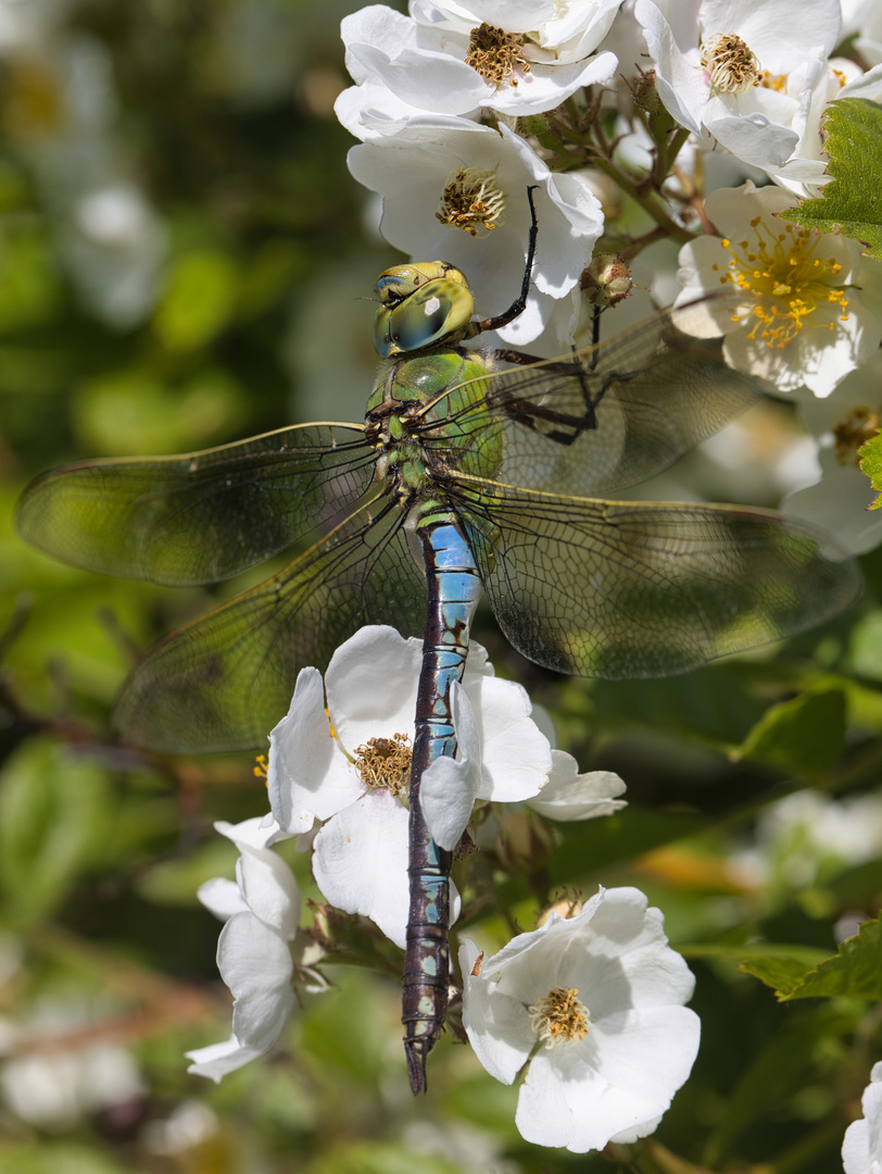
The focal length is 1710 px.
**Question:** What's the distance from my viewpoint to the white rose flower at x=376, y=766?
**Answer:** 15.8 cm

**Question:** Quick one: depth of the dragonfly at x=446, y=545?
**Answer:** 17.8 cm

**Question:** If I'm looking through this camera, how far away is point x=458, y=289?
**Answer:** 17.3 cm

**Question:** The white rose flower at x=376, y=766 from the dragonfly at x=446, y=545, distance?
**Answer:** 3.0 cm

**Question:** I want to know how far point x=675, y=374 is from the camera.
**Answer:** 18.0 cm

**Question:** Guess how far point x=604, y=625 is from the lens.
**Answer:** 17.7 cm

